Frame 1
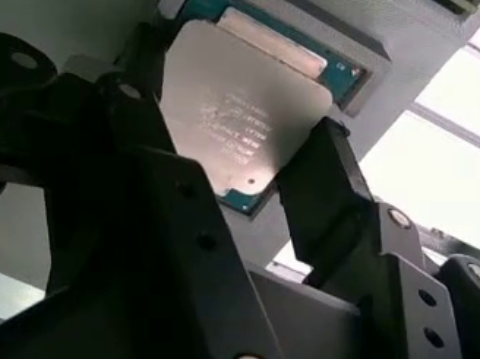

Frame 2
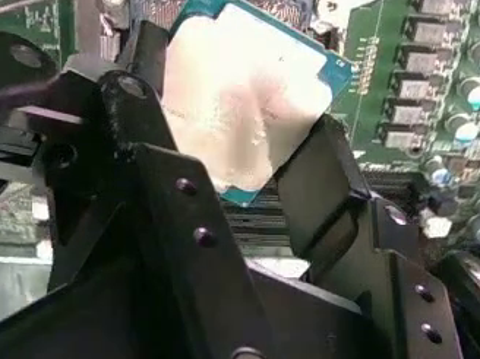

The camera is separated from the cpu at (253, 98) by 0.14m.
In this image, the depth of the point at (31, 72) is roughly 0.10m.
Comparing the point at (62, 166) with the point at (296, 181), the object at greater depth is the point at (296, 181).
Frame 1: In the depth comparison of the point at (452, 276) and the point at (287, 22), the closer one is the point at (452, 276).
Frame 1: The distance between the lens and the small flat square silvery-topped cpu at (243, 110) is 0.14m.
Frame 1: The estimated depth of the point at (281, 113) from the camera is 0.14m.
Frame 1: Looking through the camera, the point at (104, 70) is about 0.12m away.
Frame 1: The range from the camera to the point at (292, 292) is 0.09m.
